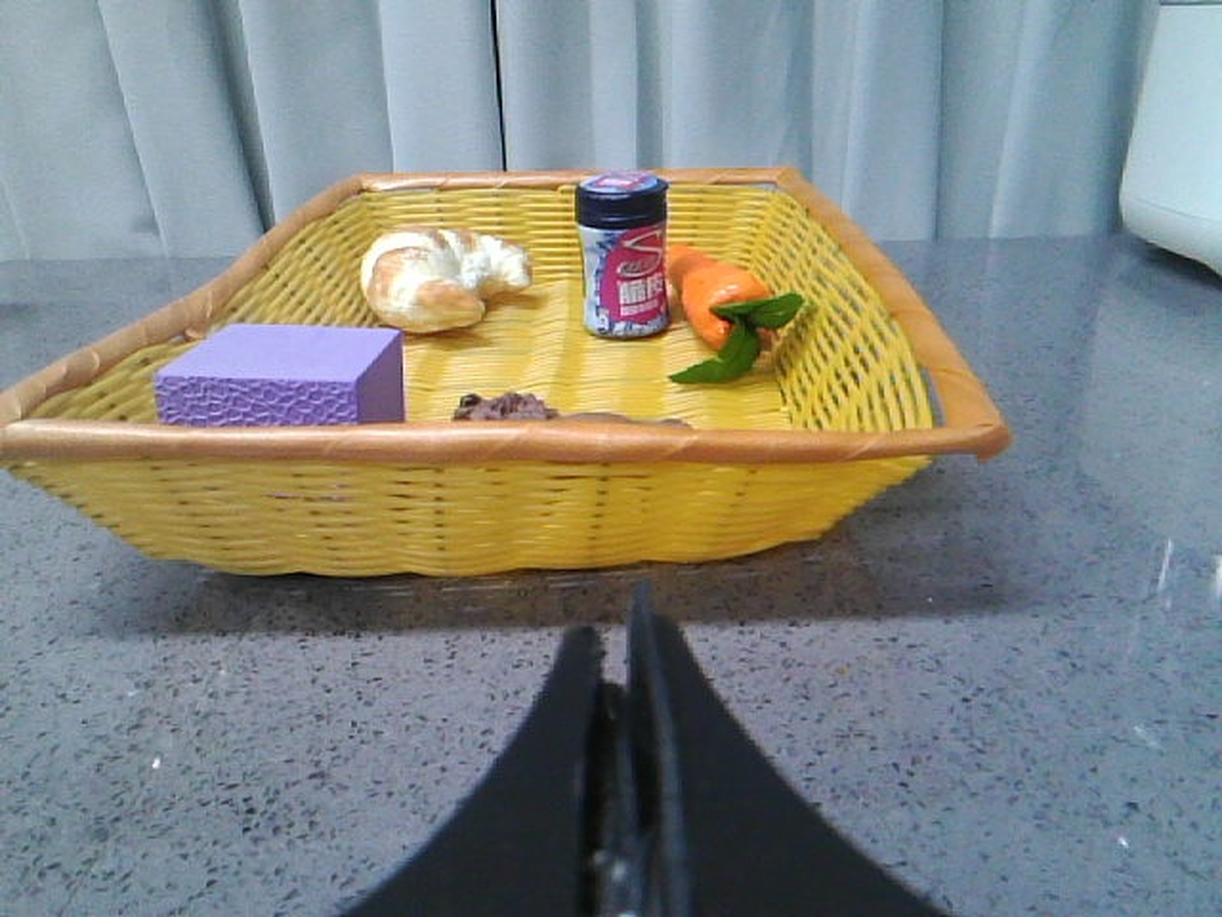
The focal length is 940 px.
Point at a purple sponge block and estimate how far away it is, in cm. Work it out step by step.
Pixel: (256, 373)
Edges: (157, 375), (401, 375)
Apparent size = 401 - 157 = 244 px
Actual size ≈ 7.5 cm
Distance from the camera = focal length * actual size / apparent size = 940 * 7.5 / 244 = 28.9 cm
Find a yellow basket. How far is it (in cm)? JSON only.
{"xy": [787, 447], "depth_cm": 24.5}
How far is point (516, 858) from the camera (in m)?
0.068
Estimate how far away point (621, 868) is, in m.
0.100
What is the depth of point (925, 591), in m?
0.294
